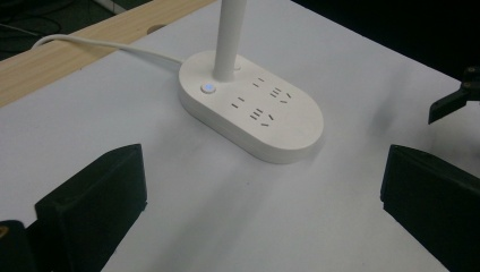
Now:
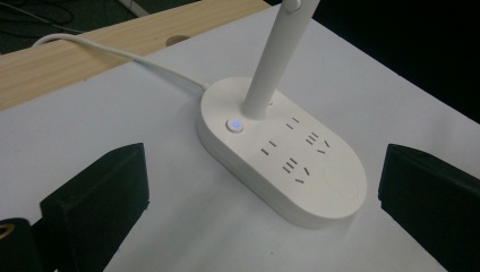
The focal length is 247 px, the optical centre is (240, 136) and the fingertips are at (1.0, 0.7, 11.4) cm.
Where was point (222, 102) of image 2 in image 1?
[196, 71]
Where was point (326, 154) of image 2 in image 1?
[288, 103]
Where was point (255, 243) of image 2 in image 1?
[233, 177]
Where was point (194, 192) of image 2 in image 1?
[180, 144]
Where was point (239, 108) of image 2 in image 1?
[211, 75]
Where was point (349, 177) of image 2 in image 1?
[308, 119]
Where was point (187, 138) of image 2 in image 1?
[171, 106]
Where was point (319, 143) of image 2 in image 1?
[282, 95]
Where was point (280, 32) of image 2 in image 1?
[227, 3]
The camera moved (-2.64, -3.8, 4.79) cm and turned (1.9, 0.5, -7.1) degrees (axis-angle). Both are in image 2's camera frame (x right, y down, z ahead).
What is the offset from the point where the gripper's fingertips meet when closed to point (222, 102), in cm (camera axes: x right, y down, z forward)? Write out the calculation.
Match in image 1: (196, 71)
Lens distortion: small
Corrected for the turn = (196, 71) rotated by (-1.9, -0.5, 7.1) degrees = (202, 75)
Disparity in y = 75 - 102 = -27 px
Pixels from centre = 75 - 136 = -61 px
Depth = (focal length · move down - pixels from centre · move ahead) / disparity = (247 · (-3.8) - (-61) · 4.79) / (-27) = (-938.6 - (-292.19)) / (-27) = -646.41 / (-27) = 23.9 cm
Right of the camera = (x - centre x) · depth / focal length = (222 - 240) · 23.9 / 247 = -1.7 cm
Down from the camera = (y - centre y) · depth / focal length = (102 - 136) · 23.9 / 247 = -3.3 cm
From the fingertips = (right, down, depth) - fingertips = (-1.7, -3.3, 23.9) - (1.0, 0.7, 11.4) = (-2.7, -4.0, 12.5) cm
Would the fingertips close on that exact spot? no
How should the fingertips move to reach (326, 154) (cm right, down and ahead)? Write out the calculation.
Match in image 1: (288, 103)
Lens distortion: small
Corrected for the turn = (288, 103) rotated by (-1.9, -0.5, 7.1) degrees = (289, 117)
Disparity in x = 289 - 326 = -37 px
Pixels from centre = 289 - 240 = 49 px
Depth = (focal length · move right - pixels from centre · move ahead) / disparity = (247 · (-2.64) - 49 · 4.79) / (-37) = (-652.08 - 234.71) / (-37) = -886.79 / (-37) = 24.0 cm
Right of the camera = (x - centre x) · depth / focal length = (326 - 240) · 24.0 / 247 = 8.4 cm
Down from the camera = (y - centre y) · depth / focal length = (154 - 136) · 24.0 / 247 = 1.7 cm
From the fingertips = (right, down, depth) - fingertips = (8.4, 1.7, 24.0) - (1.0, 0.7, 11.4) = (7.4, 1.0, 12.6) cm
Would the fingertips close on that exact spot? no
